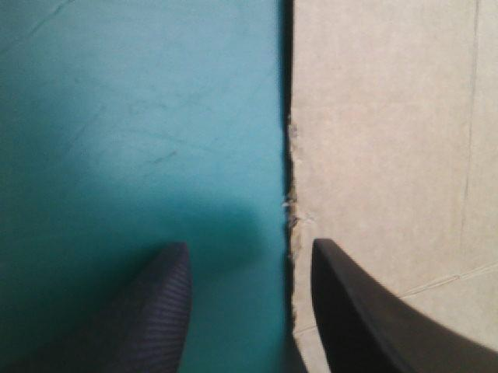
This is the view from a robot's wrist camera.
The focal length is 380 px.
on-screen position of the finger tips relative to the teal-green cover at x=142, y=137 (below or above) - below
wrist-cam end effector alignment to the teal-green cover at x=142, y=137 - 32mm to the left / 40mm up
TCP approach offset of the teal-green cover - 8mm
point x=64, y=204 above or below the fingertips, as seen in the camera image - above
